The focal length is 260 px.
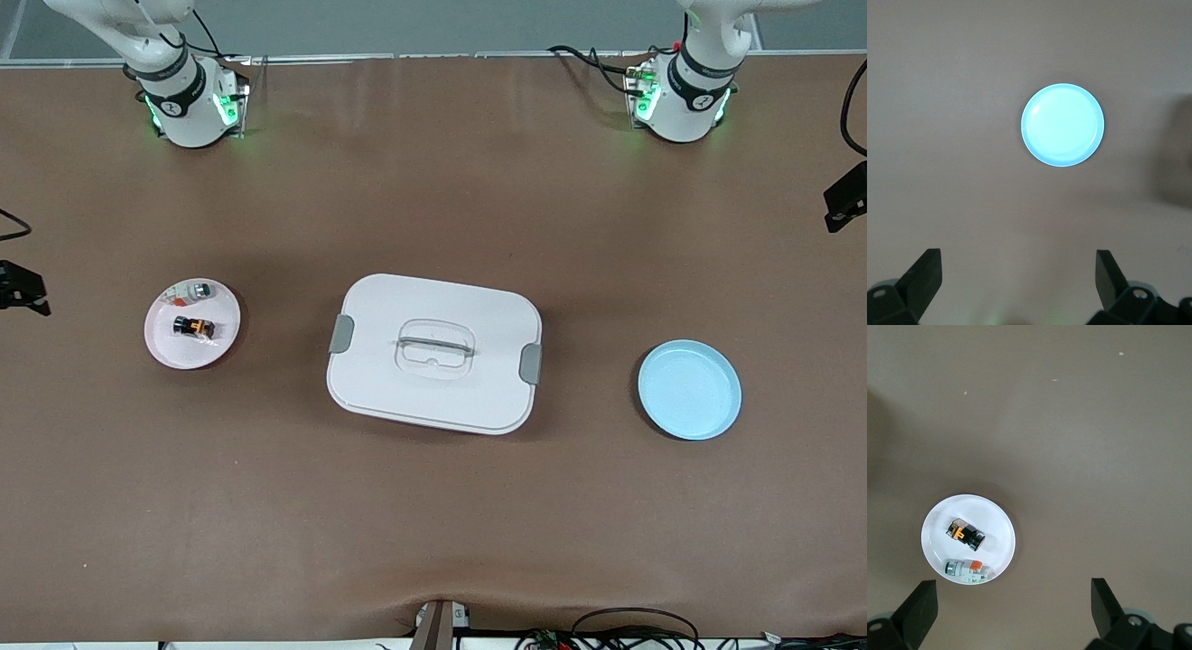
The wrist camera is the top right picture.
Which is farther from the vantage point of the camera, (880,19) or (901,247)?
(901,247)

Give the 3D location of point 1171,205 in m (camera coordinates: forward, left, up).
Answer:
(0.609, -0.336, -0.100)

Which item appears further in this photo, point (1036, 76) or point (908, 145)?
point (908, 145)

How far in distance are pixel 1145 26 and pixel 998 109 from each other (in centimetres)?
36.8

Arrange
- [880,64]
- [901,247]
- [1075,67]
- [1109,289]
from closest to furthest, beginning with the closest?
[1109,289], [1075,67], [880,64], [901,247]

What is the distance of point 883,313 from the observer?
0.294 feet

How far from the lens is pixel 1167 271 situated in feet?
2.08

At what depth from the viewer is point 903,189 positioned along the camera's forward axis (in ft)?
2.20

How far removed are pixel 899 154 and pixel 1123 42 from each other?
23.09 inches

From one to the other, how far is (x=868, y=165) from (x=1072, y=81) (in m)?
0.55

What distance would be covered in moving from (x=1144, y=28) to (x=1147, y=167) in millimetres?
304

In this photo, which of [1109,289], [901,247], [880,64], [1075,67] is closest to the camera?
[1109,289]

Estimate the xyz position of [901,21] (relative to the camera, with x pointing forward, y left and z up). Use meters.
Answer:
(0.607, 0.293, 0.322)

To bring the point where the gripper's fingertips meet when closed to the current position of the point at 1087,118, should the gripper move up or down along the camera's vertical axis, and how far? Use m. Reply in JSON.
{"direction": "up", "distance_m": 0.164}

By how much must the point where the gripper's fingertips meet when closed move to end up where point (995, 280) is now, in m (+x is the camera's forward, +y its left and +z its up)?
(0.521, 0.083, -0.244)

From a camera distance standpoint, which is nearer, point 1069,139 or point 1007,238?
point 1069,139

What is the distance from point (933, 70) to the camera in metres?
0.62

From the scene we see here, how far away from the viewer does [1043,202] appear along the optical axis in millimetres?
640

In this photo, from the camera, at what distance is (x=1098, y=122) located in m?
0.58

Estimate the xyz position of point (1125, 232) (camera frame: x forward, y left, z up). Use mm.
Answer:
(631, -233, -171)

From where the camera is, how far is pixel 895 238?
69.3 cm

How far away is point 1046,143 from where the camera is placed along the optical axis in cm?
61.0

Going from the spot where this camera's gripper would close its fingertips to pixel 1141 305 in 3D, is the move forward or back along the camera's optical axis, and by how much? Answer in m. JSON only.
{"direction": "back", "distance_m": 0.067}

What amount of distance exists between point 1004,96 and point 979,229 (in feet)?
1.10

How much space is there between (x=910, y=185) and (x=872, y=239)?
19.0 centimetres

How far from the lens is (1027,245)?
26.00 inches

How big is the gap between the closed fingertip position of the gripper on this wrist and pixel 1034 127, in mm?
464
